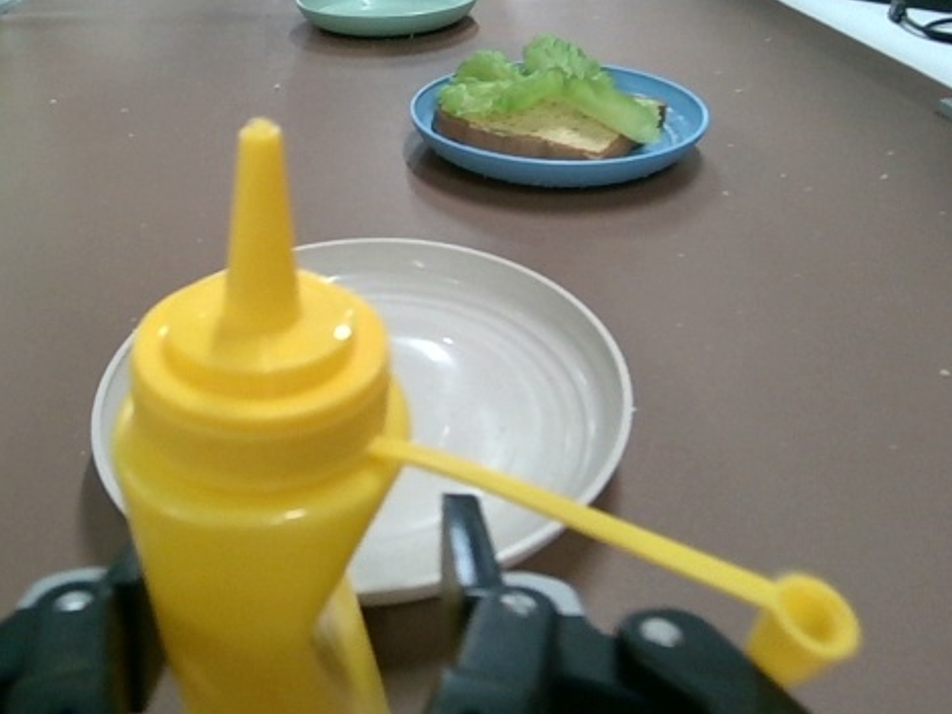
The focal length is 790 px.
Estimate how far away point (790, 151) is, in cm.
52.2
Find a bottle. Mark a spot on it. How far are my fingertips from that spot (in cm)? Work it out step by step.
Where the fingertips would meet: pixel (321, 534), depth ≈ 16.4 cm
Bottle: pixel (267, 391), depth ≈ 9.6 cm
Ahead = object depth − fingertip depth = 9.6 − 16.4 = -6.8 cm
Right of the fingertips ≈ -0.2 cm
Down from the fingertips ≈ -4.2 cm
Distance = √(ahead² + right² + down²) = √((-6.8)² + (-0.2)² + (-4.2)²) = 8.0 cm
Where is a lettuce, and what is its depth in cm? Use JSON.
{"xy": [556, 72], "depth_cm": 51.4}
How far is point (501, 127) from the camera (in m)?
0.519
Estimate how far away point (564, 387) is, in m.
0.309
